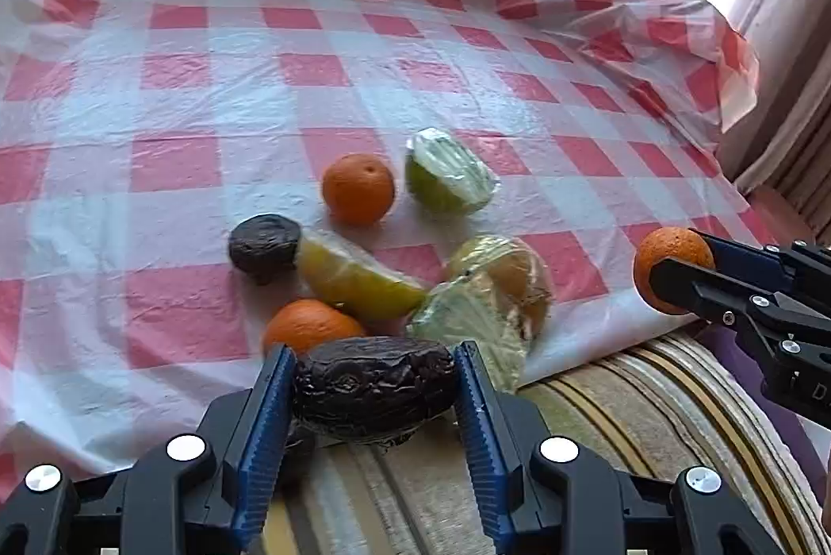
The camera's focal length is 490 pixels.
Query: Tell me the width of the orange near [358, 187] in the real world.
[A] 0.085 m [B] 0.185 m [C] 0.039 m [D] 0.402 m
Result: C
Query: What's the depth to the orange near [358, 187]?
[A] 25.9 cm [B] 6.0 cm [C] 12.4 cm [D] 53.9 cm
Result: A
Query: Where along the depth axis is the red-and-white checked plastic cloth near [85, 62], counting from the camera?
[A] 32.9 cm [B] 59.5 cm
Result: A
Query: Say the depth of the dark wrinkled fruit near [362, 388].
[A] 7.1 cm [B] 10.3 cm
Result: B
